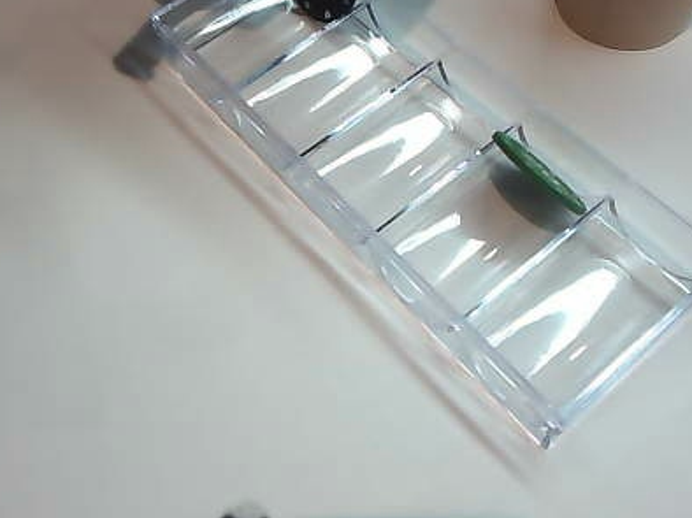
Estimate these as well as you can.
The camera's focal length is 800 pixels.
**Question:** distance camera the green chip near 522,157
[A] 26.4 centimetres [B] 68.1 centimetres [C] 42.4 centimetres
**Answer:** [A] 26.4 centimetres

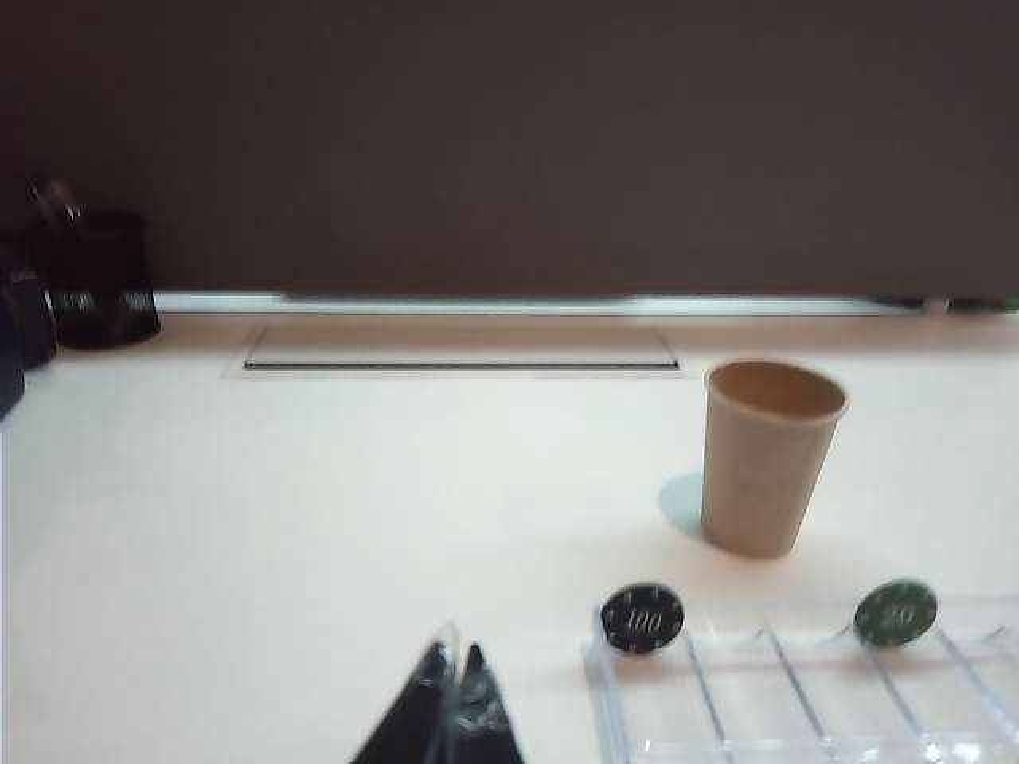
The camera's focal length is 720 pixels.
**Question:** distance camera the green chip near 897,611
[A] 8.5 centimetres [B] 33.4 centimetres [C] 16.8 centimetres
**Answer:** [B] 33.4 centimetres

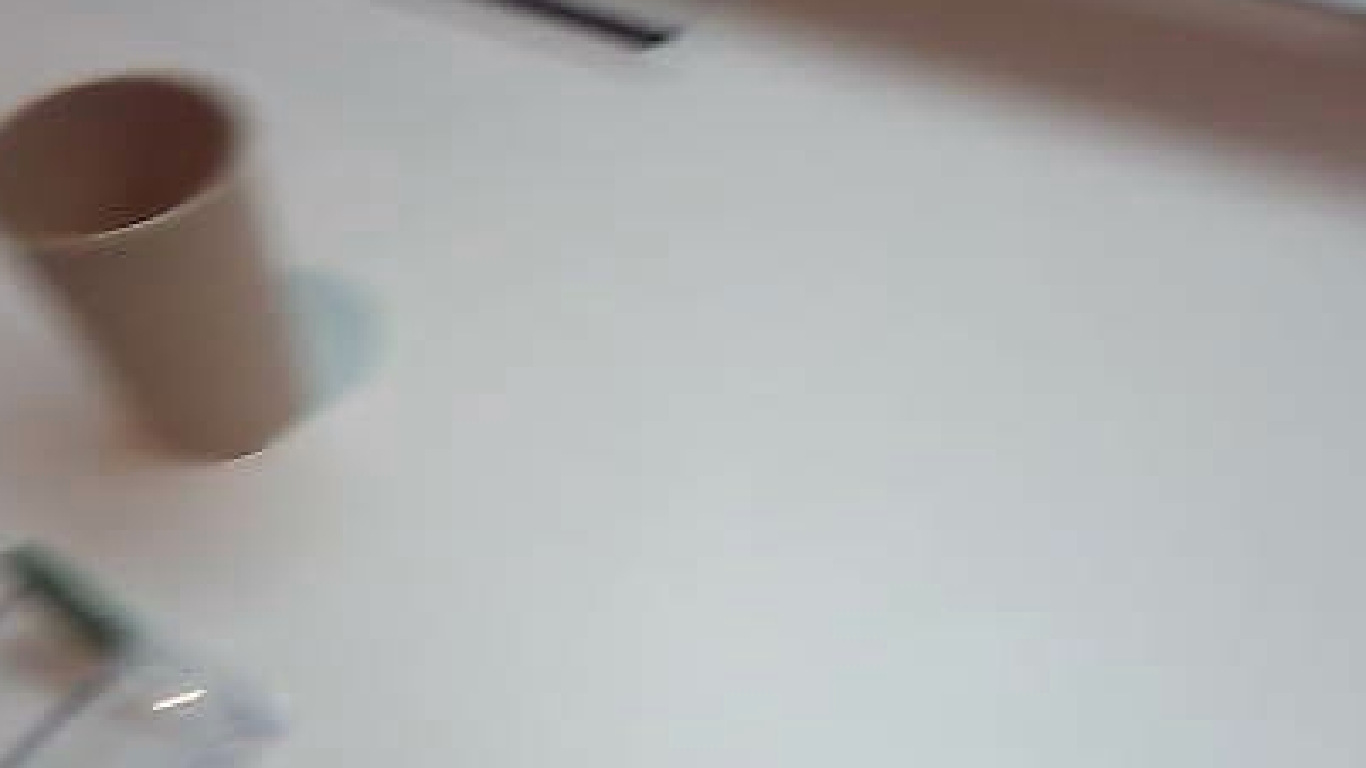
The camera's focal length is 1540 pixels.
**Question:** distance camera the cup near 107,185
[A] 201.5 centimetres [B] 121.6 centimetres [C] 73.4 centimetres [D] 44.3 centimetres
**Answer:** [D] 44.3 centimetres

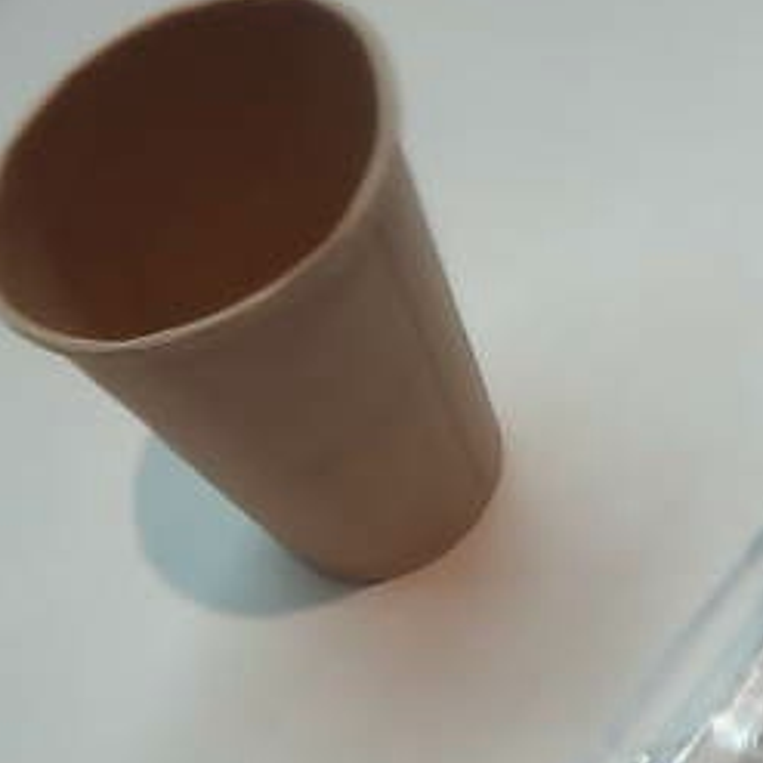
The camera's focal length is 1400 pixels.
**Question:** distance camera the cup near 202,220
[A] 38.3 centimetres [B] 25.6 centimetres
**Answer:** [B] 25.6 centimetres

